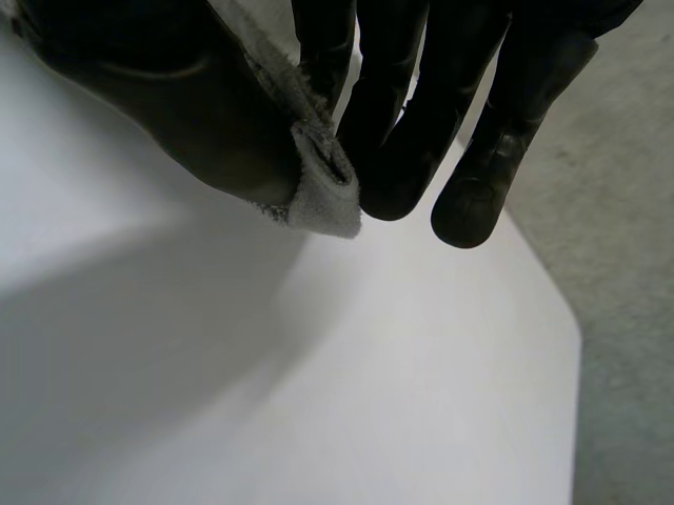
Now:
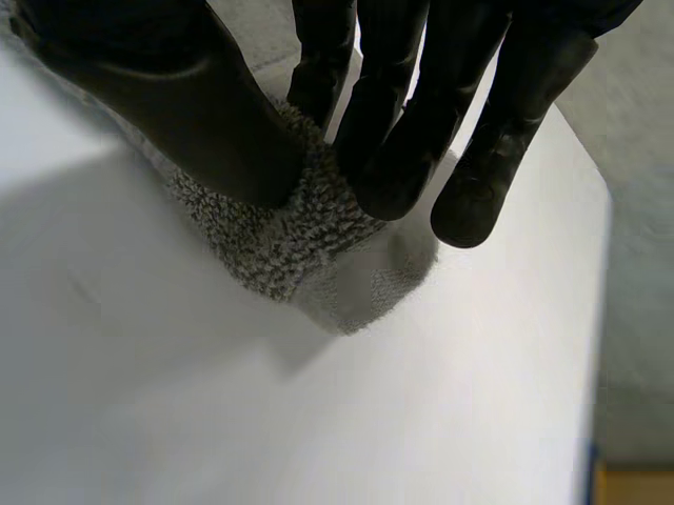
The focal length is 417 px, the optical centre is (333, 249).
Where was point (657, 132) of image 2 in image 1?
[620, 277]
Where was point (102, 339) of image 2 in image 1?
out of view
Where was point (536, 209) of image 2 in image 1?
[507, 366]
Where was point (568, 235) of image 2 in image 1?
[538, 388]
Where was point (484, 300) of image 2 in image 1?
[453, 484]
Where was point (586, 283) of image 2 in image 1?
[557, 440]
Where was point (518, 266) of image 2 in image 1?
[488, 438]
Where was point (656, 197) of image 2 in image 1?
[624, 336]
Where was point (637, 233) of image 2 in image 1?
[608, 368]
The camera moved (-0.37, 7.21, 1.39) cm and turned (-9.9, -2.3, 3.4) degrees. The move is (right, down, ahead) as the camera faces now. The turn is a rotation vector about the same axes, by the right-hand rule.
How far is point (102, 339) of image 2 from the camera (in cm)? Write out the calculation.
Match in image 1: out of view, so can't triangulate
Depth by eye ~ 15.1 cm
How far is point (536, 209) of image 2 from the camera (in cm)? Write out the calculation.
Match in image 1: (507, 366)
Lens distortion: small
Corrected for the turn = (507, 366) rotated by (9.9, 2.3, -3.4) degrees = (526, 282)
Shift in y = 282 - 209 = 73 px
Pixels from centre = 282 - 249 = 33 px
Depth = (focal length * move down - pixels from centre * move ahead) / shift = (417 * 7.21 - 33 * 1.39) / 73 = (3006.57 - 45.87) / 73 = 2960.7 / 73 = 40.6 cm
